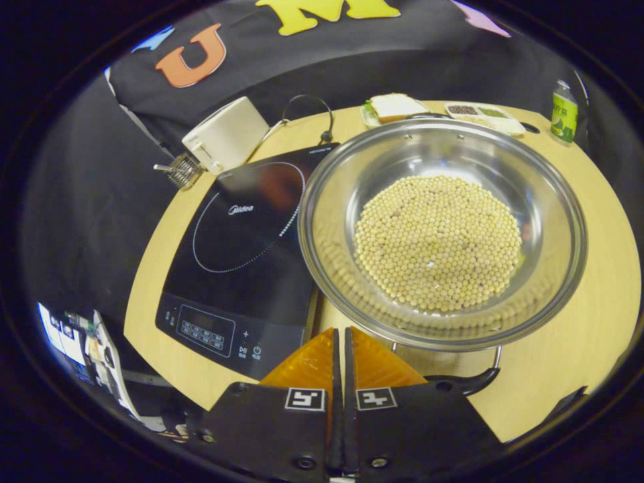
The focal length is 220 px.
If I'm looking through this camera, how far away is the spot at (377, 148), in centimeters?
24.2 cm.
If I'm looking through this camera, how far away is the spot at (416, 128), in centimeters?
22.0 cm.
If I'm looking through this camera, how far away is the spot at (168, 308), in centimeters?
23.5 cm.
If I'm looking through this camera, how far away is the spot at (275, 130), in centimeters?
56.7 cm.
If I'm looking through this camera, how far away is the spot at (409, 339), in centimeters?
12.3 cm.
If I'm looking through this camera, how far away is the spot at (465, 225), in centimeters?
19.9 cm.
